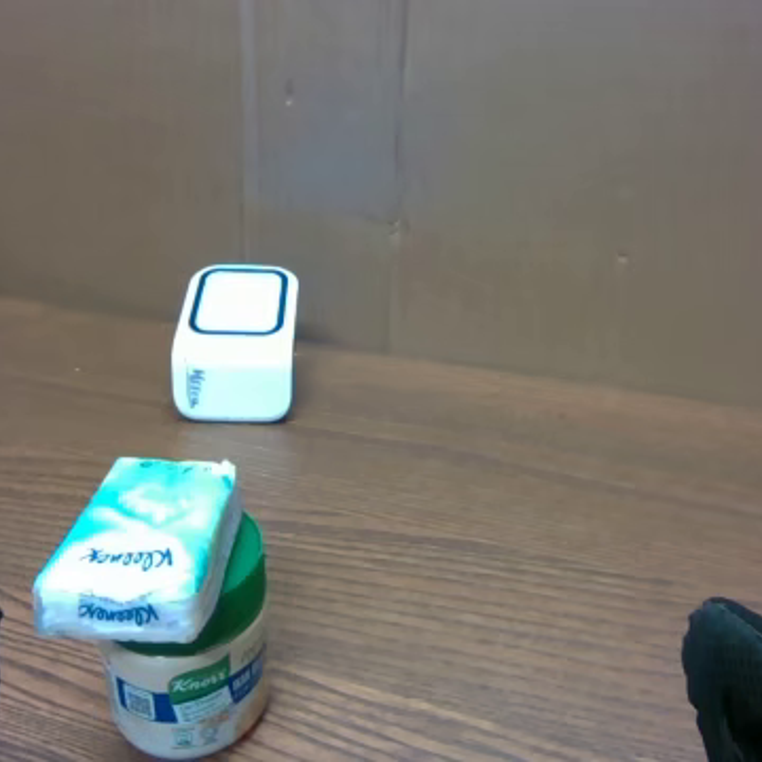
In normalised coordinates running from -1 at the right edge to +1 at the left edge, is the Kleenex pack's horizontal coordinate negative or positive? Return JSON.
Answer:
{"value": "positive"}
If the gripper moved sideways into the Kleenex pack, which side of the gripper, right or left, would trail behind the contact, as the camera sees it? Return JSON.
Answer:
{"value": "right"}
